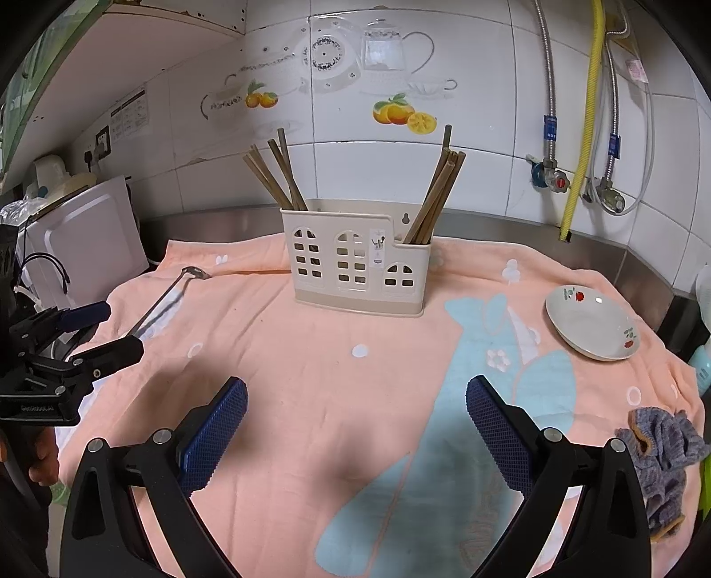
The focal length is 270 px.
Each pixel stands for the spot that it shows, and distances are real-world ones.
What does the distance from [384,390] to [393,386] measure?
0.038 feet

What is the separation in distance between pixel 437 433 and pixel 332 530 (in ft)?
0.43

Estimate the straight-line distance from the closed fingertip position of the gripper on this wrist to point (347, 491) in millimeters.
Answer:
130

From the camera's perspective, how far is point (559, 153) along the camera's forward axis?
31.0 centimetres

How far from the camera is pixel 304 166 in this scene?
1.390 feet

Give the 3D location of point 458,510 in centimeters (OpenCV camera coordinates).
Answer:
(8.4, 16.8, 16.2)

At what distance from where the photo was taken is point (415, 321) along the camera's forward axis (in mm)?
366

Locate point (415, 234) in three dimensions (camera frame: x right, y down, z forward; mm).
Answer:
(69, -76, 299)

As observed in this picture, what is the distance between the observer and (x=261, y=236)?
47.9 centimetres

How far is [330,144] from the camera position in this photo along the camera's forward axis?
393 millimetres

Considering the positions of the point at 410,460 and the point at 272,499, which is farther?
the point at 410,460

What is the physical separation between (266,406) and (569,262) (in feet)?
1.75

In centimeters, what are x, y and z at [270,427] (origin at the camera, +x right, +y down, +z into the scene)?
(-8.1, 12.1, 23.5)

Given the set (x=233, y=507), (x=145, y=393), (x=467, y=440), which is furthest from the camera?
(x=145, y=393)

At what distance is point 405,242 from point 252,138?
340 millimetres

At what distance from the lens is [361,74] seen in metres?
0.31

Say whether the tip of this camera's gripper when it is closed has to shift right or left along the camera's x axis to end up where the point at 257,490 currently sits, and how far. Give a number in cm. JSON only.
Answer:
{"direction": "left", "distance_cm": 8.3}

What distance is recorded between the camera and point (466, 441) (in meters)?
0.22

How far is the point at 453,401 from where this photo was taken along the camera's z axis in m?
0.26

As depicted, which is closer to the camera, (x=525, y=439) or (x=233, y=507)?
(x=525, y=439)

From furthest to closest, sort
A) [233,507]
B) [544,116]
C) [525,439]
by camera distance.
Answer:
[544,116], [233,507], [525,439]

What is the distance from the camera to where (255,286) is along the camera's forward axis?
441 millimetres

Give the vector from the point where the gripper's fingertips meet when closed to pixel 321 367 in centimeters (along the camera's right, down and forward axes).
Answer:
(-3.8, 3.7, 17.2)

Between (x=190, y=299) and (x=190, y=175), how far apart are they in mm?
271

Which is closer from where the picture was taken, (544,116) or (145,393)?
(145,393)

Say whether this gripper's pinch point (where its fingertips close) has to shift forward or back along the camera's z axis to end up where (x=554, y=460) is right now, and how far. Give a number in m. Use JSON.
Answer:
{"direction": "back", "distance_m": 0.078}

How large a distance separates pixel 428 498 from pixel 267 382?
0.663 feet
